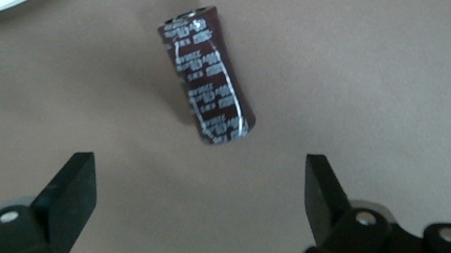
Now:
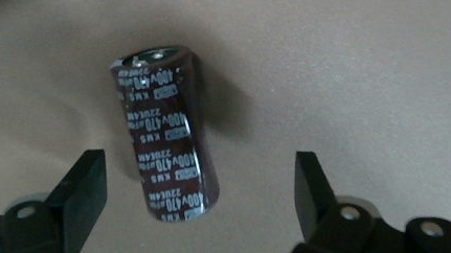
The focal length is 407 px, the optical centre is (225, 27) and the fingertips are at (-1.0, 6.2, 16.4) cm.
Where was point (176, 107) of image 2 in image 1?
[212, 47]
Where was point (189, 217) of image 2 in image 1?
[235, 137]
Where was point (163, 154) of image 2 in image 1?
[207, 87]
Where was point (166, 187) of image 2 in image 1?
[213, 115]
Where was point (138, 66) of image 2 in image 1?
[178, 21]
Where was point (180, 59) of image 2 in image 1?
[210, 10]
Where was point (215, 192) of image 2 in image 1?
[251, 117]
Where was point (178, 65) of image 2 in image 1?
[209, 15]
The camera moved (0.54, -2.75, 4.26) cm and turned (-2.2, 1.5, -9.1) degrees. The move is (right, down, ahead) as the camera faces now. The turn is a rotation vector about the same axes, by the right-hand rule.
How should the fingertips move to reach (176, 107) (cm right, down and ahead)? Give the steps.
Match in image 1: (212, 47)
Lens distortion: small
Corrected for the turn = (212, 47) rotated by (2.2, -1.5, 9.1) degrees = (200, 28)
Parallax in y = 28 - 107 = -79 px
Pixels from centre = 28 - 27 = 1 px
Depth = (focal length · move down - pixels from centre · move ahead) / parallax = (407 · (-2.75) - 1 · 4.26) / (-79) = (-1119.25 - 4.26) / (-79) = -1123.51 / (-79) = 14.2 cm
Right of the camera = (x - centre x) · depth / focal length = (176 - 225) · 14.2 / 407 = -1.7 cm
Down from the camera = (y - centre y) · depth / focal length = (107 - 27) · 14.2 / 407 = 2.8 cm
Offset = (right, down, depth) - fingertips = (-1.7, 2.8, 14.2) - (-1.0, 6.2, 16.4) = (-0.7, -3.4, -2.2) cm
Would closing now pinch that exact spot? no
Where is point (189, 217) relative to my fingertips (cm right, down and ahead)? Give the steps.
Match in image 1: (235, 137)
Lens distortion: small
Corrected for the turn = (235, 137) rotated by (2.2, -1.5, 9.1) degrees = (208, 120)
Parallax in y = 120 - 217 = -97 px
Pixels from centre = 120 - 27 = 93 px
Depth = (focal length · move down - pixels from centre · move ahead) / parallax = (407 · (-2.75) - 93 · 4.26) / (-97) = (-1119.25 - 396.18) / (-97) = -1515.43 / (-97) = 15.6 cm
Right of the camera = (x - centre x) · depth / focal length = (189 - 225) · 15.6 / 407 = -1.4 cm
Down from the camera = (y - centre y) · depth / focal length = (217 - 27) · 15.6 / 407 = 7.3 cm
Offset = (right, down, depth) - fingertips = (-1.4, 7.3, 15.6) - (-1.0, 6.2, 16.4) = (-0.4, 1.1, -0.8) cm
Would closing now pinch that exact spot? maybe
